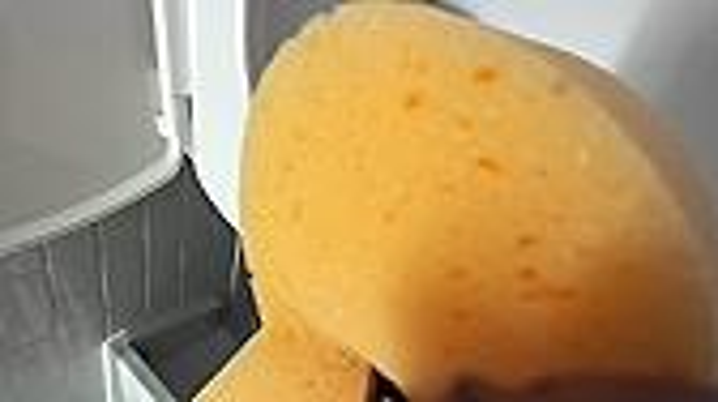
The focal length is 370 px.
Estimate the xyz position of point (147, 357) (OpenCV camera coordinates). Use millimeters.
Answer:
(-463, 351, 853)

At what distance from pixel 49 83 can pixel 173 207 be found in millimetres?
474

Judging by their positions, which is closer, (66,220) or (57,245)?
(66,220)

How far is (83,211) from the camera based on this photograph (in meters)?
0.32

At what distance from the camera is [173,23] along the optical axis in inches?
11.61

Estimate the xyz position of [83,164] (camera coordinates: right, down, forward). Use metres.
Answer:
(-0.224, -0.034, 0.314)

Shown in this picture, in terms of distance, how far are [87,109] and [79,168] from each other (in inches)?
2.00

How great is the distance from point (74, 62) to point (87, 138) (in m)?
0.06

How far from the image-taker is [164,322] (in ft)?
2.80

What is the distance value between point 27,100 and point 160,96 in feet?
0.30

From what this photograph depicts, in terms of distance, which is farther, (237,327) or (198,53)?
(237,327)

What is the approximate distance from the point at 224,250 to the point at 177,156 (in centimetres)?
59.2

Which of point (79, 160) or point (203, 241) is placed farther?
point (203, 241)

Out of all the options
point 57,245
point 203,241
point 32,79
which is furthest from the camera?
point 203,241

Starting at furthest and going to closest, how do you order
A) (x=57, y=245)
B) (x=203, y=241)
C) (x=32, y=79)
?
(x=203, y=241)
(x=57, y=245)
(x=32, y=79)

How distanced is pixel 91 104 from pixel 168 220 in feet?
1.56

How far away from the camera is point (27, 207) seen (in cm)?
29.6

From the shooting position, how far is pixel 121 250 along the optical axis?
0.69 metres

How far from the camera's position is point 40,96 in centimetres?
28.4

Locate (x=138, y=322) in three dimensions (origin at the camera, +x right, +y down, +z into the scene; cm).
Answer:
(-46.5, 26.2, 82.3)

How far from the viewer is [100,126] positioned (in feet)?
1.02

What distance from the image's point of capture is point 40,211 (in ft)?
0.99

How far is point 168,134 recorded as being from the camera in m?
0.34
